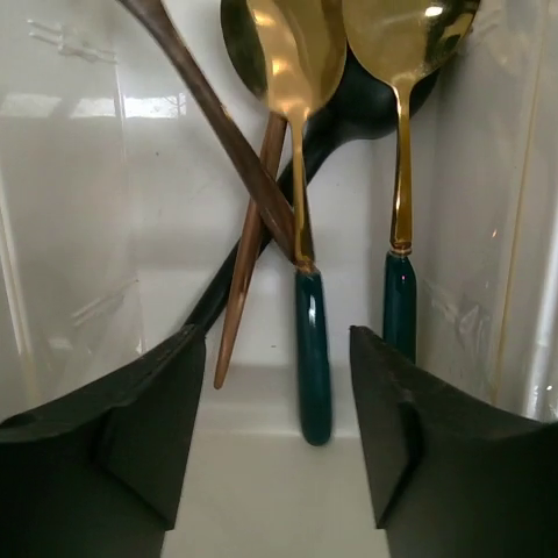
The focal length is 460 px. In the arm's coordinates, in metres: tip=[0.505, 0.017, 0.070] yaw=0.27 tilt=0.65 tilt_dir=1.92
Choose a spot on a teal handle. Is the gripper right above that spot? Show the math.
Teal handle: at (315, 384)
Going straight down, the gripper lands at: (284, 298)
Gap right in the picture ≈ 0.013 m
Gap up in the picture ≈ -0.034 m
Picture right, in the arm's axes = (cos(yaw), sin(yaw)) = (cos(0.27), sin(0.27)) = (0.964, 0.267)
Picture up, in the arm's axes = (-sin(yaw), cos(yaw)) = (-0.267, 0.964)
Move = gap right · picture right + gap up · picture up = 0.013 · (0.964, 0.267) + (-0.034) · (-0.267, 0.964) = (0.022, -0.029) m
Goal = tip + move = (0.505, 0.017) + (0.022, -0.029) = (0.527, -0.012) m
Distance to move = √(0.022² + (-0.029)²) = 0.036 m
Lined up (within 0.02 m)? 0.036 ≥ 0.02, so no
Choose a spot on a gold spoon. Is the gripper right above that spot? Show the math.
Gold spoon: at (402, 40)
Going straight down, the gripper lands at: (284, 298)
Gap right in the picture ≈ 0.039 m
Gap up in the picture ≈ 0.087 m
Picture right, in the arm's axes = (cos(yaw), sin(yaw)) = (cos(0.27), sin(0.27)) = (0.964, 0.267)
Picture up, in the arm's axes = (-sin(yaw), cos(yaw)) = (-0.267, 0.964)
Move = gap right · picture right + gap up · picture up = 0.039 · (0.964, 0.267) + 0.087 · (-0.267, 0.964) = (0.014, 0.094) m
Goal = tip + move = (0.505, 0.017) + (0.014, 0.094) = (0.519, 0.111) m
Distance to move = √(0.014² + 0.094²) = 0.095 m
Lined up (within 0.02 m)? 0.095 ≥ 0.02, so no
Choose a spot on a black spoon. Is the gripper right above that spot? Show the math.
Black spoon: at (362, 109)
Going straight down, the gripper lands at: (284, 298)
Gap right in the picture ≈ 0.029 m
Gap up in the picture ≈ 0.071 m
Picture right, in the arm's axes = (cos(yaw), sin(yaw)) = (cos(0.27), sin(0.27)) = (0.964, 0.267)
Picture up, in the arm's axes = (-sin(yaw), cos(yaw)) = (-0.267, 0.964)
Move = gap right · picture right + gap up · picture up = 0.029 · (0.964, 0.267) + 0.071 · (-0.267, 0.964) = (0.009, 0.076) m
Goal = tip + move = (0.505, 0.017) + (0.009, 0.076) = (0.514, 0.093) m
Distance to move = √(0.009² + 0.076²) = 0.077 m
Lined up (within 0.02 m)? 0.077 ≥ 0.02, so no
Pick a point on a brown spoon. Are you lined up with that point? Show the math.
Brown spoon: at (227, 130)
Going straight down, the gripper lands at: (284, 298)
Gap right in the picture ≈ -0.016 m
Gap up in the picture ≈ 0.066 m
Picture right, in the arm's axes = (cos(yaw), sin(yaw)) = (cos(0.27), sin(0.27)) = (0.964, 0.267)
Picture up, in the arm's axes = (-sin(yaw), cos(yaw)) = (-0.267, 0.964)
Move = gap right · picture right + gap up · picture up = -0.016 · (0.964, 0.267) + 0.066 · (-0.267, 0.964) = (-0.033, 0.059) m
Goal = tip + move = (0.505, 0.017) + (-0.033, 0.059) = (0.472, 0.076) m
Distance to move = √((-0.033)² + 0.059²) = 0.068 m
Lined up (within 0.02 m)? 0.068 ≥ 0.02, so no
